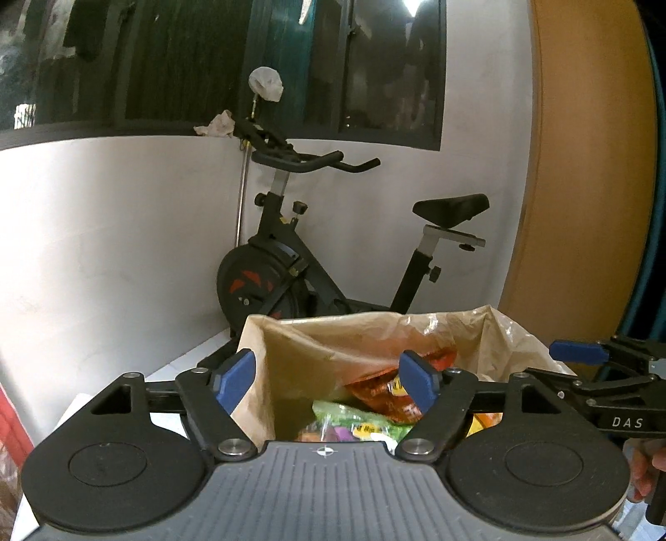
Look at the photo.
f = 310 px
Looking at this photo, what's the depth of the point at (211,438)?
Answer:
around 6.1cm
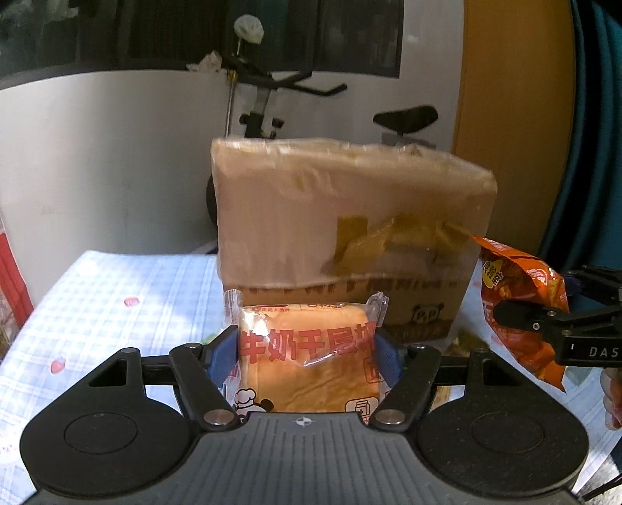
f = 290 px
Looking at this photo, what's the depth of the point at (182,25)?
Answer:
around 105.7cm
